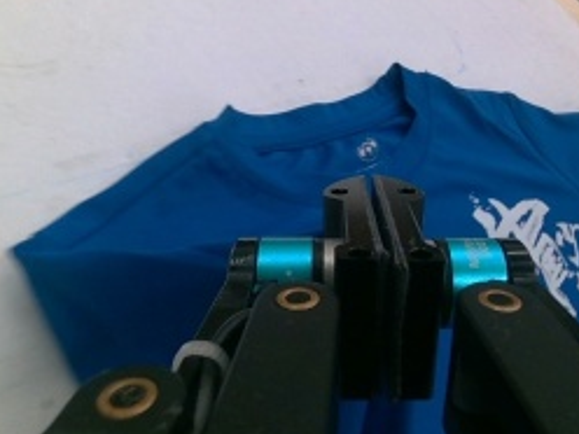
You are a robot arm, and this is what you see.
Q: Can you tell me which is farther away, the surface at x=24, y=432 or the surface at x=241, y=15?
A: the surface at x=241, y=15
Q: Okay, the surface at x=22, y=166 versus the shirt seen at x=552, y=157: which one's closer to the camera?
A: the surface at x=22, y=166
Q: Please tell me the depth of the surface at x=73, y=243 as seen from the camera.
A: roughly 7.3 in
Q: How far is the shirt seen at x=552, y=157 to the surface at x=73, y=243?
A: roughly 11.3 in
Q: At what distance from the camera does the surface at x=222, y=239 appear?
A: roughly 8.2 in
